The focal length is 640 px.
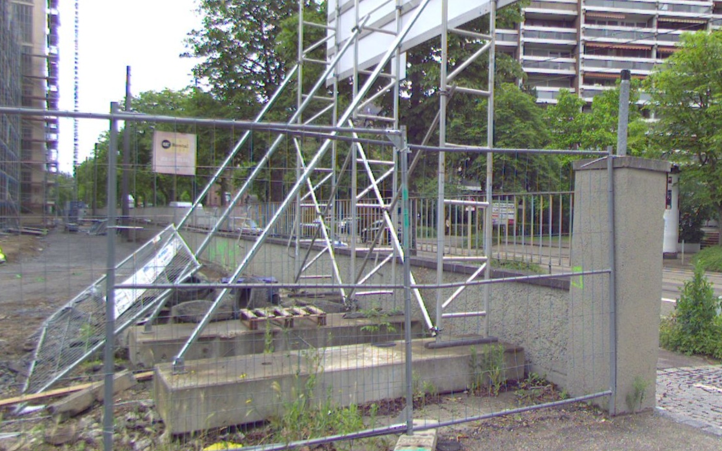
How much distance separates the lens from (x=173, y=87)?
187ft

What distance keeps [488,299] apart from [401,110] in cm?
998

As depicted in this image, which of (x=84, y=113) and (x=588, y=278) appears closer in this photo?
(x=84, y=113)

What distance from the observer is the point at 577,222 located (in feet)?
16.4

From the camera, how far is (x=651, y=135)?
1086 inches

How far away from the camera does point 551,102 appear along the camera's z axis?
51.1 metres

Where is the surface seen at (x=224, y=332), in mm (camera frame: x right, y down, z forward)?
(-1299, 1010, 6526)

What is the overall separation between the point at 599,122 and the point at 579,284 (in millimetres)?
46086

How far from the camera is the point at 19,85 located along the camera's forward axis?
68892 millimetres

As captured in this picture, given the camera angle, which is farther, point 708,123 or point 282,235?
point 708,123

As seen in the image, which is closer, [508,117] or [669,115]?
[669,115]

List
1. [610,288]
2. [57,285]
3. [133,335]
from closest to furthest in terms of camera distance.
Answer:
[610,288] < [133,335] < [57,285]

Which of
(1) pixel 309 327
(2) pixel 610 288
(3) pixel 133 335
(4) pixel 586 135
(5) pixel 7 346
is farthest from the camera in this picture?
(4) pixel 586 135

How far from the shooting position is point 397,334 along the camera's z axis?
24.0 feet

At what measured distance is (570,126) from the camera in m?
51.2

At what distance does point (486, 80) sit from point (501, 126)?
35234 mm

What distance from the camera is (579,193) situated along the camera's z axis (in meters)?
4.98

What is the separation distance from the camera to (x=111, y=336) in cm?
730

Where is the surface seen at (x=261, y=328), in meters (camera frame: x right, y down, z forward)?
(-0.83, 0.86, 5.73)

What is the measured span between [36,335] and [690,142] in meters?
26.4

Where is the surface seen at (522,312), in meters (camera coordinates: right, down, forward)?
(1.51, 0.78, 5.78)

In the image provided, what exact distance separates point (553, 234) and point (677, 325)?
3.91 m

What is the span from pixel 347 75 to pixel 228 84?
22.7m
